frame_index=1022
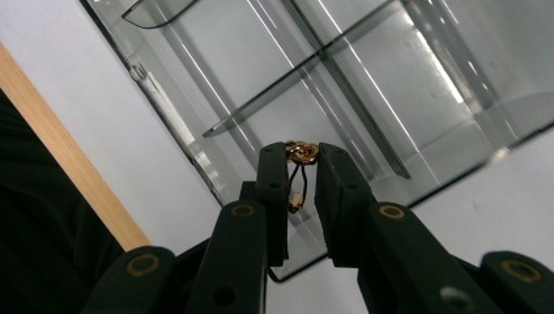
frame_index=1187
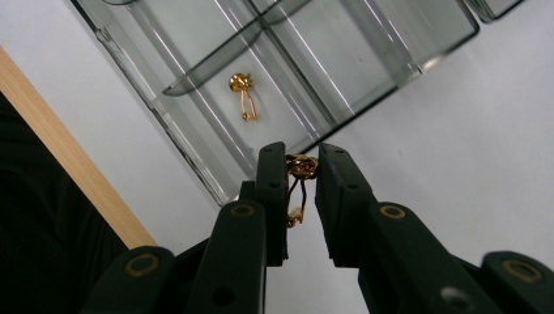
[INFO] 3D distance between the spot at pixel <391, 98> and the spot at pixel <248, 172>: 8.9 centimeters
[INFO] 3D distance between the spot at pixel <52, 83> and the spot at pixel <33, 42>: 2.5 centimeters
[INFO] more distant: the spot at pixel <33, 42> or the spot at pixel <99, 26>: the spot at pixel <33, 42>
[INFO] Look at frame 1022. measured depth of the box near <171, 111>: 14.1 centimeters
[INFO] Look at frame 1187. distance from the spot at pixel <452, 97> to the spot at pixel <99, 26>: 17.5 centimeters
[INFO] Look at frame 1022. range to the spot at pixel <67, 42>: 14.5 centimeters
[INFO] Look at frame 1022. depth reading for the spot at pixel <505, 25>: 12.1 centimeters
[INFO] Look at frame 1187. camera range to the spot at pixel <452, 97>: 15.2 centimeters
